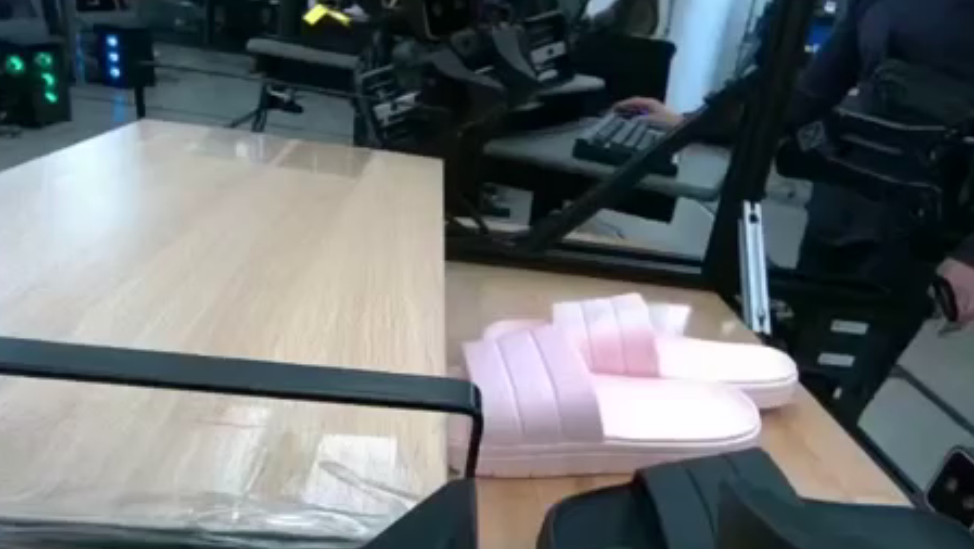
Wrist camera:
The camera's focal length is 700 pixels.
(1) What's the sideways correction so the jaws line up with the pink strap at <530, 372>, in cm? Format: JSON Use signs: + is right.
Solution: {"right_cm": -1.3}
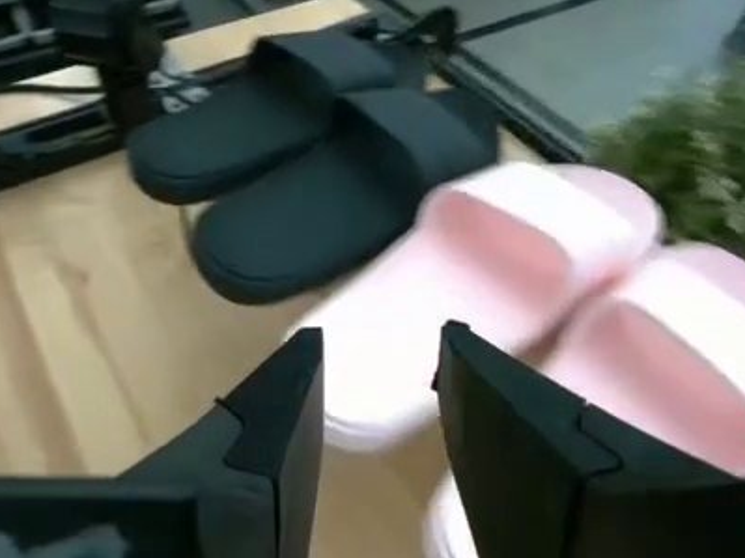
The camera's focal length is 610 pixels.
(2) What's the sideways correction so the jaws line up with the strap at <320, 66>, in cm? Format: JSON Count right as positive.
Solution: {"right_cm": -1.1}
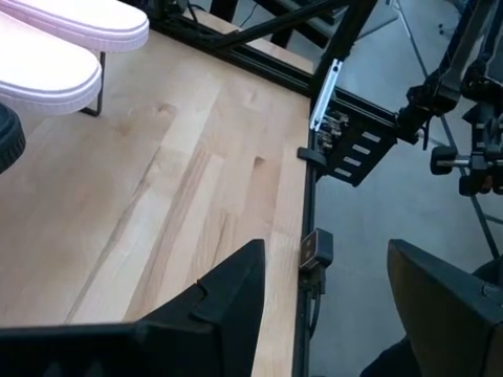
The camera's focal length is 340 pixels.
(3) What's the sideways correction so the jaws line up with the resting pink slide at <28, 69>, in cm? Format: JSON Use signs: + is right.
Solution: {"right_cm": -23.1}
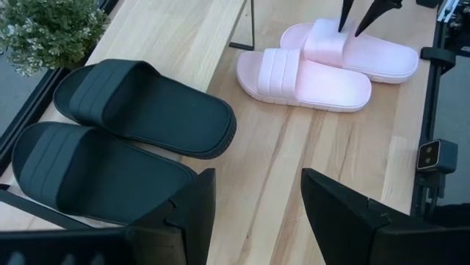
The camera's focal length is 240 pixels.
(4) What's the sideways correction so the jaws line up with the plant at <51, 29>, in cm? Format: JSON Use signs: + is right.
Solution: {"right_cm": -29.7}
